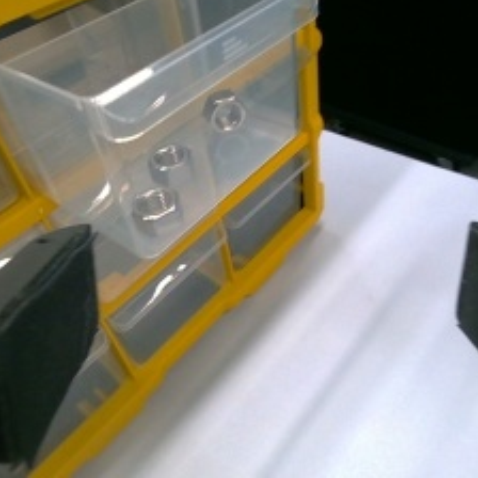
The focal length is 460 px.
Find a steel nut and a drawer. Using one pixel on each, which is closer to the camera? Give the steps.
Steel nut: at (156, 203), depth ~ 19.1 cm
Drawer: at (144, 105), depth ~ 14.9 cm
Comparison: 14.9 < 19.1
Answer: drawer
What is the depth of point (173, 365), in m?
0.401
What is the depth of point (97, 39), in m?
0.210
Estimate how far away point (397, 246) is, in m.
0.463
